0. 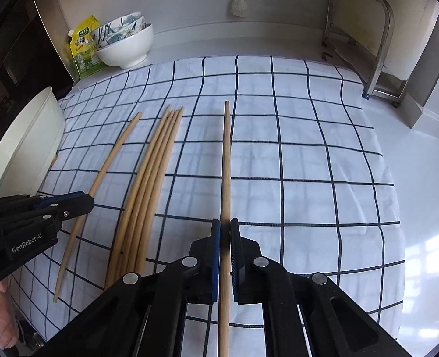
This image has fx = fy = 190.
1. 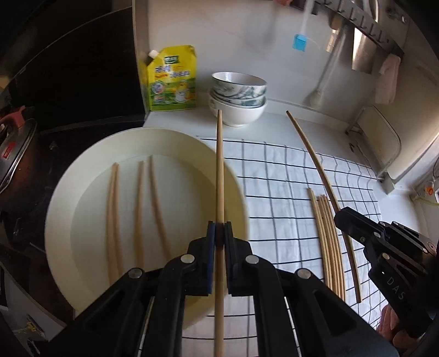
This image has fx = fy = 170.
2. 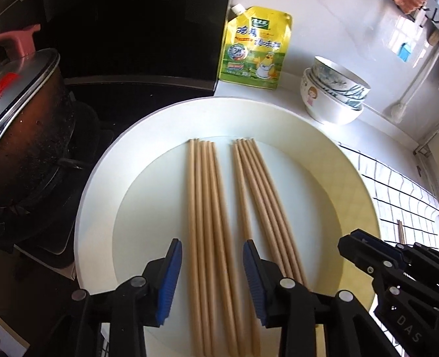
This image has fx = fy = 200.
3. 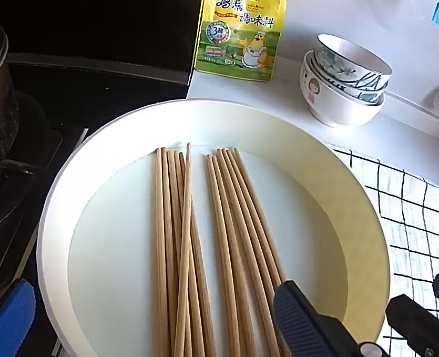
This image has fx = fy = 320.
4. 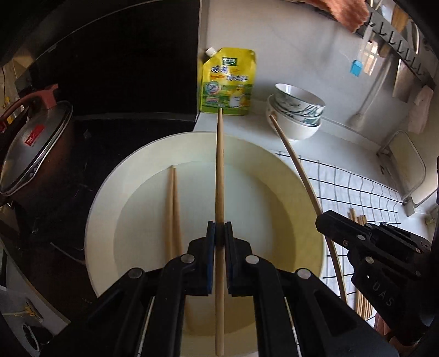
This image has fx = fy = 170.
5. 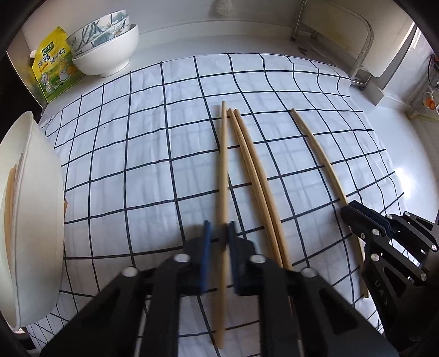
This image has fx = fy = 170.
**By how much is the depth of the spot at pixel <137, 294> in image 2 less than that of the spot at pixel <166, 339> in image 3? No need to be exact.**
16 centimetres

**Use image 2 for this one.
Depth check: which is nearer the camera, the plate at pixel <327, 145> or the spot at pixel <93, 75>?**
the plate at pixel <327, 145>

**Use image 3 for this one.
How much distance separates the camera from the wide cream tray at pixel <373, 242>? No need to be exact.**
28 centimetres

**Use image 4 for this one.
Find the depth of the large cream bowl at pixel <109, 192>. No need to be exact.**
19 centimetres

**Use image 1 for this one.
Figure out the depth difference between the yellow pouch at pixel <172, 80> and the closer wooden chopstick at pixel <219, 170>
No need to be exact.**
20 centimetres

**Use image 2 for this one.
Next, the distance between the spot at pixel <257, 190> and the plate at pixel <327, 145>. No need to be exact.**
11 centimetres

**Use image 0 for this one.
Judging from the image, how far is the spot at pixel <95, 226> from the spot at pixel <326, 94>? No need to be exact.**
31 centimetres

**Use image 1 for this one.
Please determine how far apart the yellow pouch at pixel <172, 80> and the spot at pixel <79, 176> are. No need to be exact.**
31 centimetres

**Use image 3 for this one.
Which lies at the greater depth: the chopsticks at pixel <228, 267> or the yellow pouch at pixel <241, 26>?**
the yellow pouch

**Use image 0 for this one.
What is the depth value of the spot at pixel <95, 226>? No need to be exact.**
15 centimetres

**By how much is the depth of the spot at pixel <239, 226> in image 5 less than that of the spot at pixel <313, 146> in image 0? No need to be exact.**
3 centimetres

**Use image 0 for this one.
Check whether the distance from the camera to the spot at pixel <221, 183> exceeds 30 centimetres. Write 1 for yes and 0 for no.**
0

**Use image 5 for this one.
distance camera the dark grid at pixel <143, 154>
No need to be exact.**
15 centimetres

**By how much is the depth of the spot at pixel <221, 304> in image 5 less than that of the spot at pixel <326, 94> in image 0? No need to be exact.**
9 centimetres

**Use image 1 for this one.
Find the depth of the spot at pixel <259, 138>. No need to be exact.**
38 centimetres

